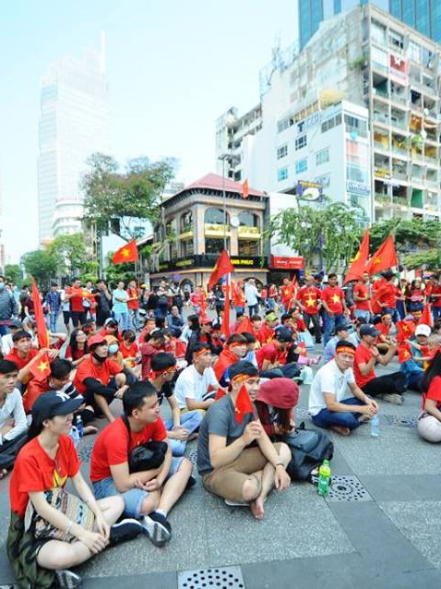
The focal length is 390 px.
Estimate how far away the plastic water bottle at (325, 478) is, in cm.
346.3
